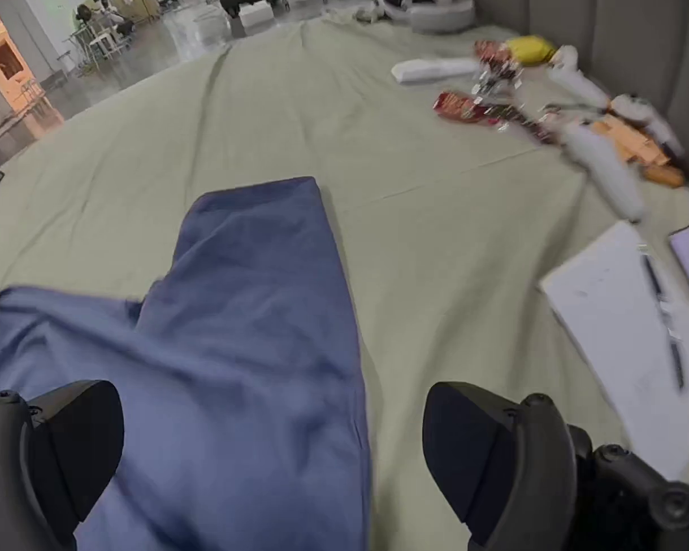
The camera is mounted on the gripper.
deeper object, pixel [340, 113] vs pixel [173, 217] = Pixel [340, 113]
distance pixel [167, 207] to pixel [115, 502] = 32.3 centimetres
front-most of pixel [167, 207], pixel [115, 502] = Pixel [115, 502]
